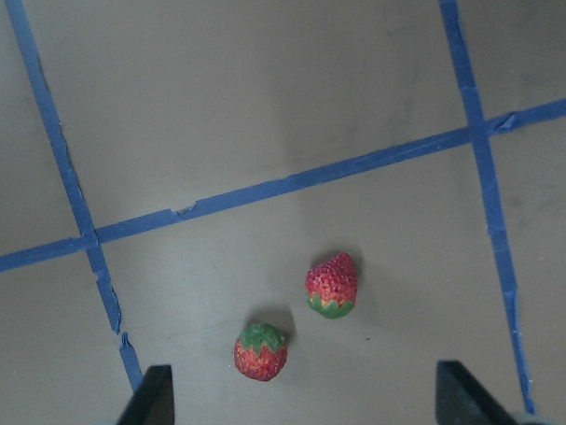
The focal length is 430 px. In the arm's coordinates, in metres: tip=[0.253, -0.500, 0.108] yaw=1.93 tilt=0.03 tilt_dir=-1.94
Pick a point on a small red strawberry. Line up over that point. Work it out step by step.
Small red strawberry: at (330, 283)
Spot straight below the gripper: (294, 294)
Offset right in the picture ≈ 0.019 m
Offset up in the picture ≈ 0.013 m
Picture right, in the arm's axes = (cos(yaw), sin(yaw)) = (cos(1.93), sin(1.93)) = (-0.352, 0.936)
Picture up, in the arm's axes = (-sin(yaw), cos(yaw)) = (-0.936, -0.352)
Move = offset right × picture right + offset up × picture up = 0.019 × (-0.352, 0.936) + 0.013 × (-0.936, -0.352) = (-0.019, 0.013) m
New position = tip + move = (0.253, -0.500) + (-0.019, 0.013) = (0.234, -0.487) m
Distance to move = √((-0.019)² + 0.013²) = 0.023 m
Lined up before the move (within 0.02 m)? 0.023 ≥ 0.02, so no
